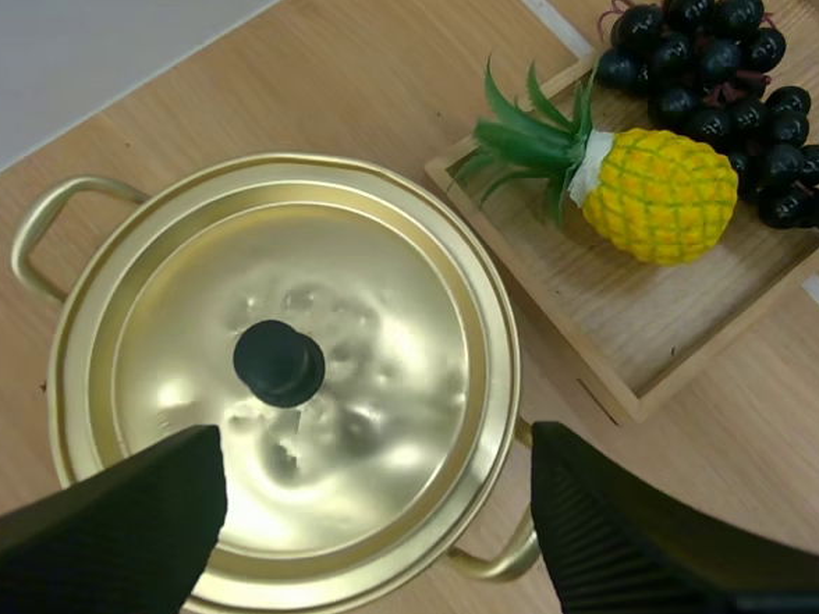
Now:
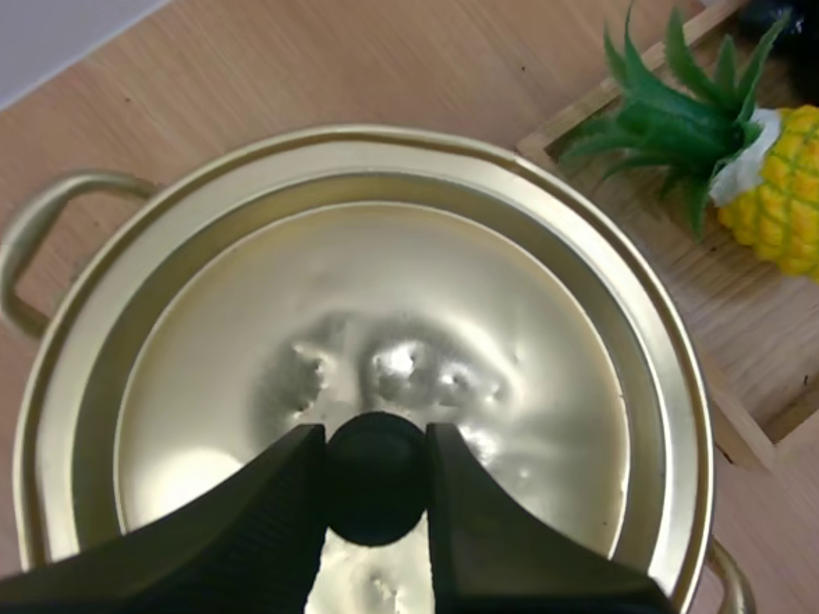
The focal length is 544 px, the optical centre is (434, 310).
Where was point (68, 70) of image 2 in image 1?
[84, 123]
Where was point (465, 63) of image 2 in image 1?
[392, 110]
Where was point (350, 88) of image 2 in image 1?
[300, 131]
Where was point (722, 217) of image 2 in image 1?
[585, 217]
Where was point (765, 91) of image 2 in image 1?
[630, 124]
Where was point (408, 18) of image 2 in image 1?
[347, 79]
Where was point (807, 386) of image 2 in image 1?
[674, 356]
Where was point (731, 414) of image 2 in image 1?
[601, 374]
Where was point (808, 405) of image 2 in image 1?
[671, 369]
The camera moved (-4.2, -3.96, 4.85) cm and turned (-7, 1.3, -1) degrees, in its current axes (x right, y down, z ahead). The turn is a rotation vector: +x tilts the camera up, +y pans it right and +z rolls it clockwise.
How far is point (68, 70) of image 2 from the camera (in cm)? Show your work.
Same point in image 1: (84, 123)
Lens distortion: small
Without the rotation = (84, 123) rotated by (7, -1.3, 1) degrees = (51, 35)
Parallax in y = 35 - 70 = -35 px
Pixels from centre = 35 - 310 = -275 px
Depth = (focal length * move down - pixels from centre * move ahead) / parallax = (544 * (-3.96) - (-275) * 4.85) / (-35) = (-2154.24 - (-1333.75)) / (-35) = -820.49 / (-35) = 23.4 cm
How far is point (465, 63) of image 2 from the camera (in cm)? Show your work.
Same point in image 1: (392, 110)
Lens distortion: small
Without the rotation = (392, 110) rotated by (7, -1.3, 1) degrees = (381, 29)
Parallax in x = 381 - 465 = -84 px
Pixels from centre = 381 - 434 = -53 px
Depth = (focal length * move right - pixels from centre * move ahead) / parallax = (544 * (-4.2) - (-53) * 4.85) / (-84) = (-2284.8 - (-257.05)) / (-84) = -2027.75 / (-84) = 24.1 cm
